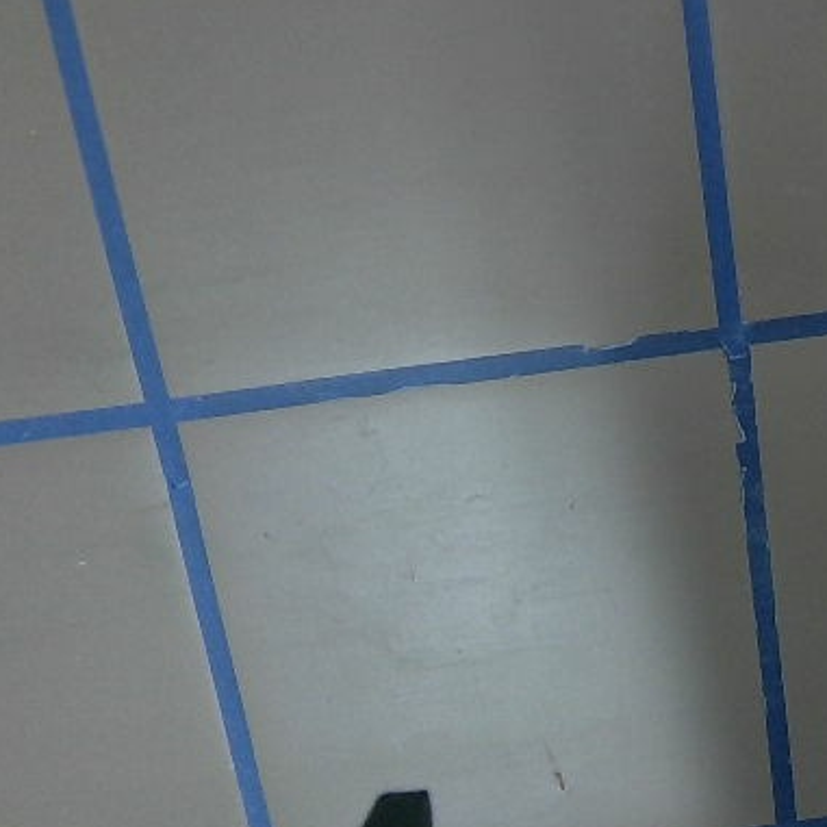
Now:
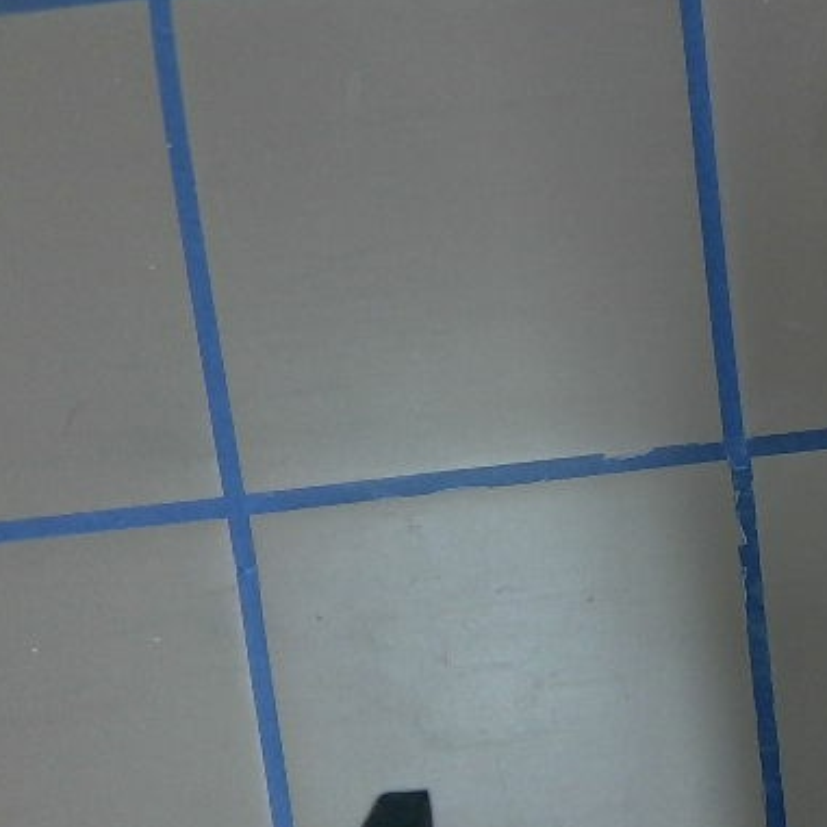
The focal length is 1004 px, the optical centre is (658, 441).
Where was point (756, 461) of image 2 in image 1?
[755, 349]
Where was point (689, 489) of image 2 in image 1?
[680, 382]
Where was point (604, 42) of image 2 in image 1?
out of view
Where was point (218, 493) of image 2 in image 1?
[137, 399]
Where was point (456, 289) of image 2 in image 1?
[403, 153]
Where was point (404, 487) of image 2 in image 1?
[355, 387]
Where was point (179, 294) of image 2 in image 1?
[70, 163]
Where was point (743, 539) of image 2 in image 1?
[741, 436]
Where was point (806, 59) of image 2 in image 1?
out of view
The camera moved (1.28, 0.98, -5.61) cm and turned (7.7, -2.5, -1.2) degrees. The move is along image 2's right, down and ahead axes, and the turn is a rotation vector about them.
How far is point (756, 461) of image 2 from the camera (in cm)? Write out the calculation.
Match in image 1: (755, 349)
Lens distortion: small
Corrected for the turn = (755, 349) rotated by (-7.7, 2.5, 1.2) degrees = (800, 487)
Parallax in x = 800 - 756 = 44 px
Pixels from centre = 800 - 658 = 142 px
Depth = (focal length * move right - pixels from centre * move ahead) / parallax = (1004 * 1.28 - 142 * (-5.61)) / 44 = (1285.12 - (-796.62)) / 44 = 2081.74 / 44 = 47.3 cm
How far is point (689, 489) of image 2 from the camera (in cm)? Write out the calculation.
Match in image 1: (680, 382)
Lens distortion: small
Corrected for the turn = (680, 382) rotated by (-7.7, 2.5, 1.2) degrees = (724, 518)
Parallax in x = 724 - 689 = 35 px
Pixels from centre = 724 - 658 = 66 px
Depth = (focal length * move right - pixels from centre * move ahead) / parallax = (1004 * 1.28 - 66 * (-5.61)) / 35 = (1285.12 - (-370.26)) / 35 = 1655.38 / 35 = 47.3 cm
